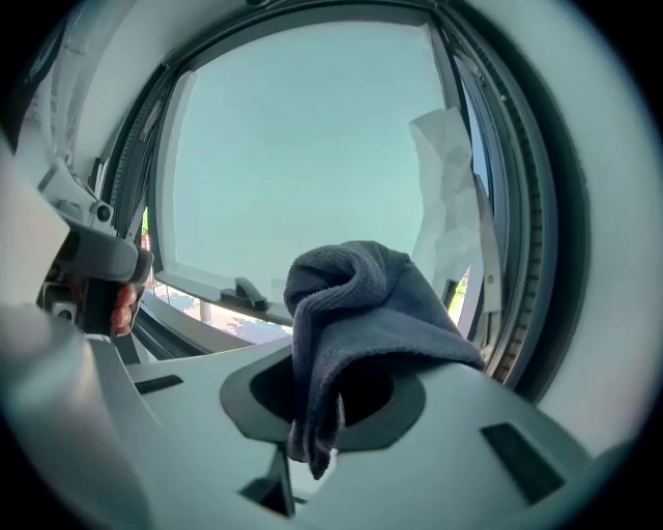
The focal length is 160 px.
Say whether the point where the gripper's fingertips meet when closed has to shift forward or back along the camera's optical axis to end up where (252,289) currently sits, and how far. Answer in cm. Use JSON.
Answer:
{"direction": "forward", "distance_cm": 14.9}

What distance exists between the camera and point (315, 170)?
0.266 meters

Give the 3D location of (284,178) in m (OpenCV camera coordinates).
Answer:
(-0.090, -0.163, 0.278)

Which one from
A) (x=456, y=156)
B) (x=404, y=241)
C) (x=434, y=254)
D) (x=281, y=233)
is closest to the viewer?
(x=456, y=156)

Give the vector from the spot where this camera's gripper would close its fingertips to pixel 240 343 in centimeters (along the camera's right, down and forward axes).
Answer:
(-16.2, 10.0, 14.5)

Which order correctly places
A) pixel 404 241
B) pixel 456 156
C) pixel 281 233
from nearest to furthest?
pixel 456 156 < pixel 404 241 < pixel 281 233

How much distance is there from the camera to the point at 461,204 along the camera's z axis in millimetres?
175

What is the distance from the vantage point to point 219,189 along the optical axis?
305 mm

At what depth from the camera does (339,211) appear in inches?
10.71

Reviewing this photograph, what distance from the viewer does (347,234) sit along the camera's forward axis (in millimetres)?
277

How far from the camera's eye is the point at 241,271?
1.080ft

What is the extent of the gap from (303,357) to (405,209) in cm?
26.6

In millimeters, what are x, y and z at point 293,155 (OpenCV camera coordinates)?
(-72, -207, 267)

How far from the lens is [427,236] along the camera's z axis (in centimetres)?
23.2

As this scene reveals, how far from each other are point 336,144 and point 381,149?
0.275 feet

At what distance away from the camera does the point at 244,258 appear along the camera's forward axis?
1.054ft

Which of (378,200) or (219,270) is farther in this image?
(219,270)

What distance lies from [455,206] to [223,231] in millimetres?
450

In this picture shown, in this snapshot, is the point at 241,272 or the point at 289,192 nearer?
the point at 289,192

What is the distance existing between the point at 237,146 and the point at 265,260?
0.900 feet

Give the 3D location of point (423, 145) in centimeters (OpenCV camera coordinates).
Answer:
(15.5, -19.5, 20.3)

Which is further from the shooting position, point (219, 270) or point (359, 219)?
point (219, 270)

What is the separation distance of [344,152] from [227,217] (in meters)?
0.285

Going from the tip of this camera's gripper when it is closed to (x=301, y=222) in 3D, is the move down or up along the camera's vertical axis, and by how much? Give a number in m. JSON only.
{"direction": "up", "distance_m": 0.128}

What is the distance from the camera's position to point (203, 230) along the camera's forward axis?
1.083 ft

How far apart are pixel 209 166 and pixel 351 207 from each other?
37.0 centimetres

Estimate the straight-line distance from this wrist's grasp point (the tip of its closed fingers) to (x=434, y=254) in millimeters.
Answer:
220
